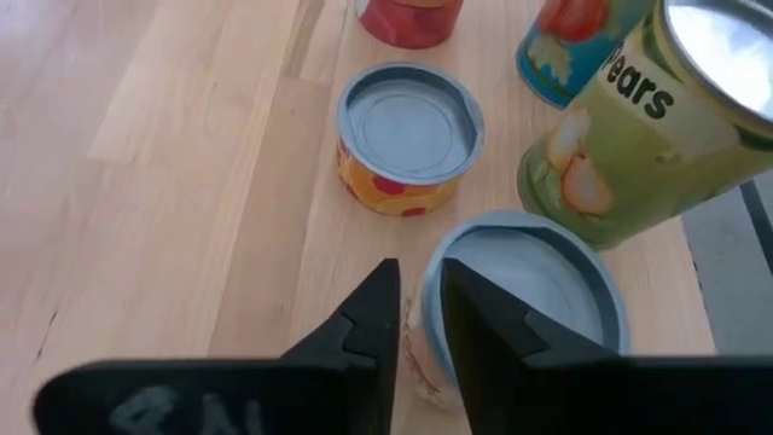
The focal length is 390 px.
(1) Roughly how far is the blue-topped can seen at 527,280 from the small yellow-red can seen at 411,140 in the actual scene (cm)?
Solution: 7.7 cm
